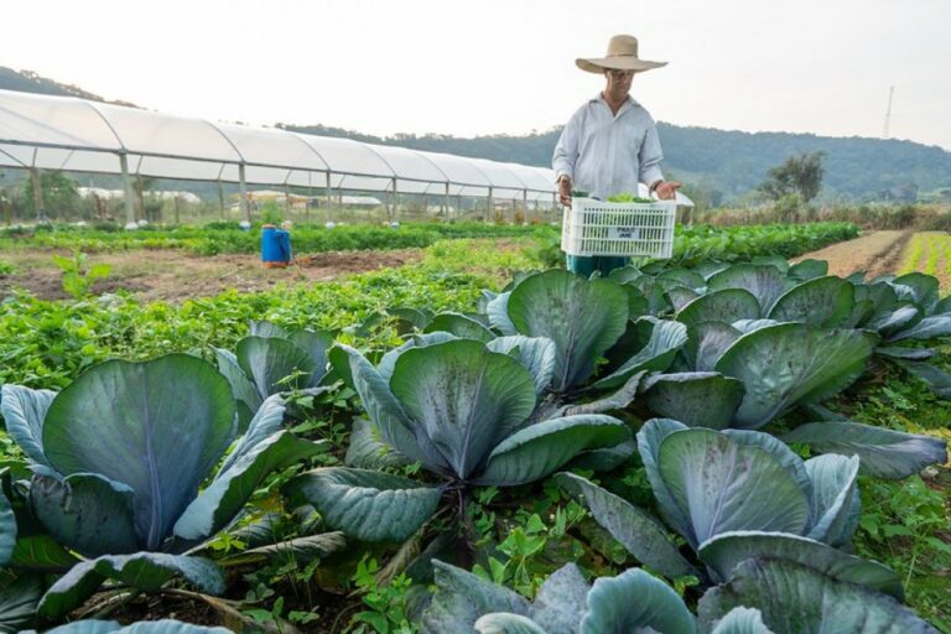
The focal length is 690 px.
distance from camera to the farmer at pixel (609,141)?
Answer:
roughly 335.5 cm
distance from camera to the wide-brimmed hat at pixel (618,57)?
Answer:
roughly 321.7 cm
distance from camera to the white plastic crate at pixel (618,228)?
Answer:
roughly 285.4 cm
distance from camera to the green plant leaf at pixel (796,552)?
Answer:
roughly 101.0 cm
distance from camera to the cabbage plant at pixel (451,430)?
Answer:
roughly 131.4 cm
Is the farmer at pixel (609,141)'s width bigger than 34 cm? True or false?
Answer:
true
